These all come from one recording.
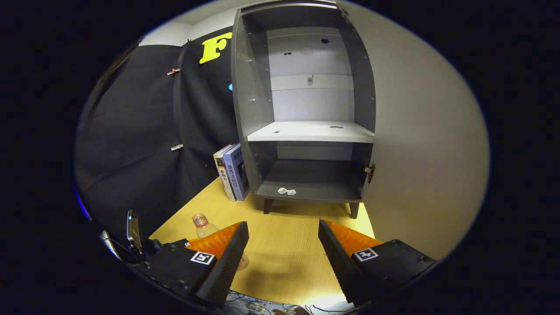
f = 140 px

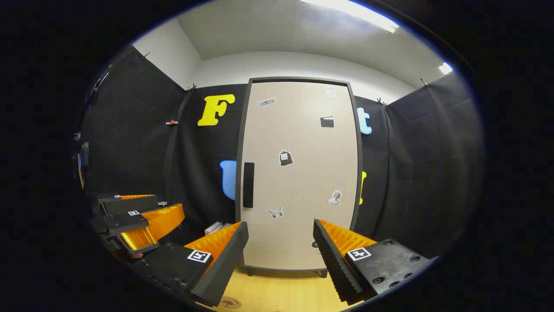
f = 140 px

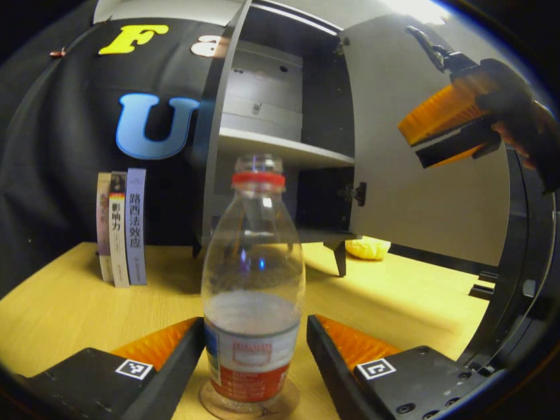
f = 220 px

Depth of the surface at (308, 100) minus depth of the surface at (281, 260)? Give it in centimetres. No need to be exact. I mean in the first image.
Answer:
19 centimeters
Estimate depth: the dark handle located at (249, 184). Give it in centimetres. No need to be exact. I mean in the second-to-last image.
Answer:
38 centimeters
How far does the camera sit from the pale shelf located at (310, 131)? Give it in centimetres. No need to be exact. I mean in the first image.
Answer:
35 centimeters
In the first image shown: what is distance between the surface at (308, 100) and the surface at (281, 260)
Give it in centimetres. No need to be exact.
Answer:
63 centimeters
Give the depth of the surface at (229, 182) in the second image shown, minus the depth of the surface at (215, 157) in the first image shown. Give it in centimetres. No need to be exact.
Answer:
42 centimeters
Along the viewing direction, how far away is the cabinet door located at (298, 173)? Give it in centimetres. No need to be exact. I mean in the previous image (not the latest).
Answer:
39 centimeters
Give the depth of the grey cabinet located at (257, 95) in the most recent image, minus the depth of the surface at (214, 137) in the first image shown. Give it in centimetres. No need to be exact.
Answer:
-28 centimeters
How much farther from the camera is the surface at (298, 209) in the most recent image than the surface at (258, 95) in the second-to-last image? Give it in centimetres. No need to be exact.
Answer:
25 centimeters
